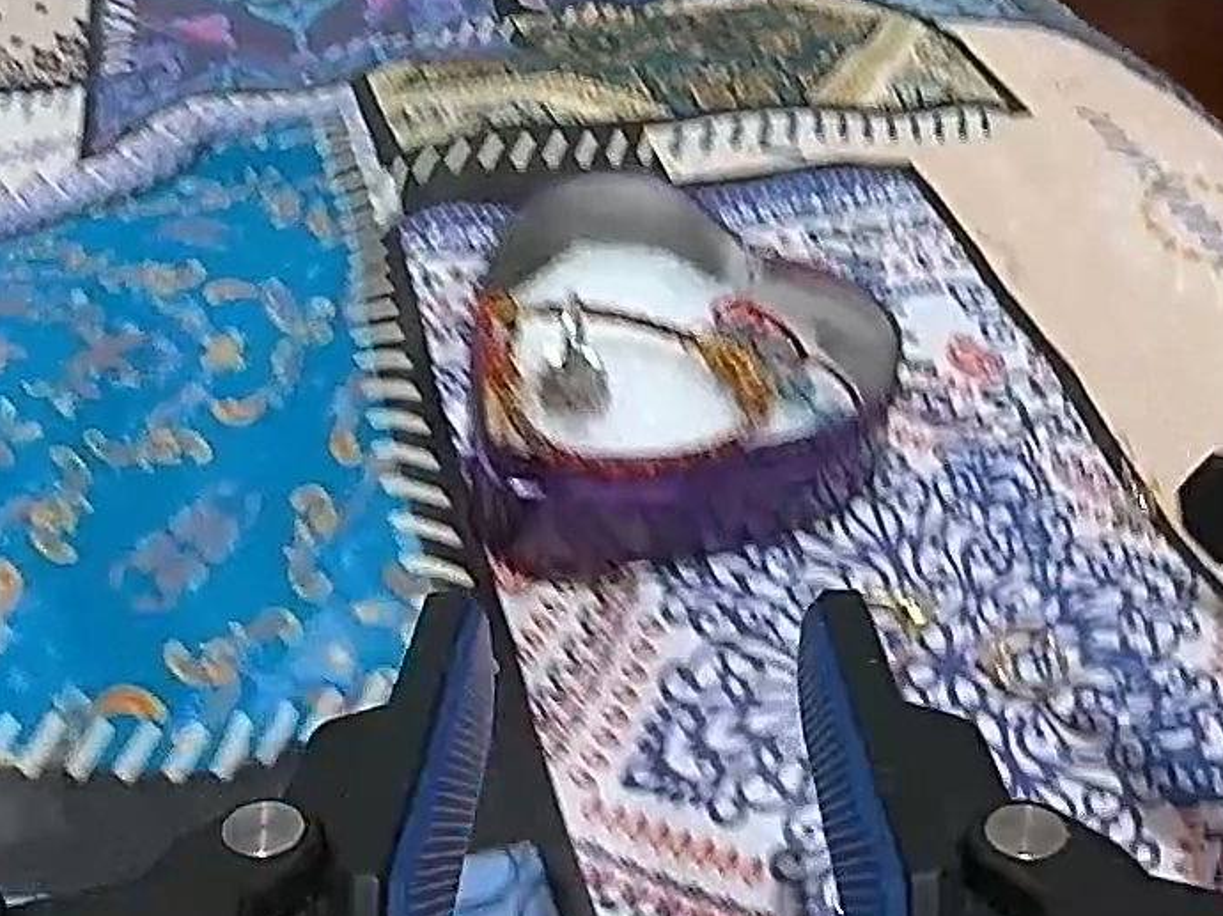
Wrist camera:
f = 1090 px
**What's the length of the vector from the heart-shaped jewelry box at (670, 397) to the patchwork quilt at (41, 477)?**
15.4 cm.

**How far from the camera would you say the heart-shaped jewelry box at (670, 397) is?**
24.0 cm.

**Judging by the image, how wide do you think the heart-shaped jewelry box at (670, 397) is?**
9.4 cm.

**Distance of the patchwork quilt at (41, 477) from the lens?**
23.4 cm.

